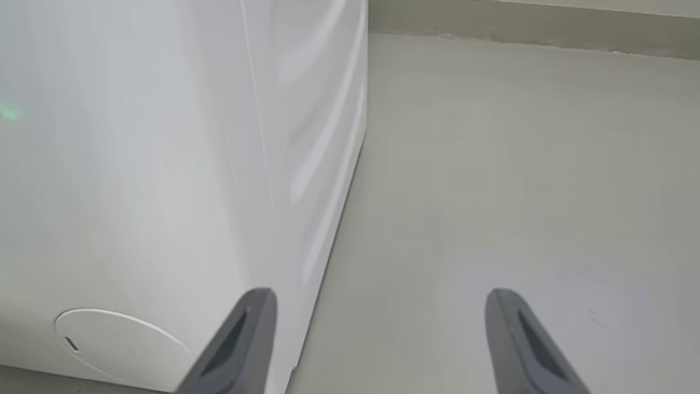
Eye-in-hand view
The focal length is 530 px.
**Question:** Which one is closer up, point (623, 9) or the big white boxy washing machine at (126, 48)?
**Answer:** The big white boxy washing machine at (126, 48).

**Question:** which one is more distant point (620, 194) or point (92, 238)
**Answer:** Point (620, 194).

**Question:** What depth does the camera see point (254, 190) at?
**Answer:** 28.2cm.

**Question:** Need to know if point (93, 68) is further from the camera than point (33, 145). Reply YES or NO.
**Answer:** NO.

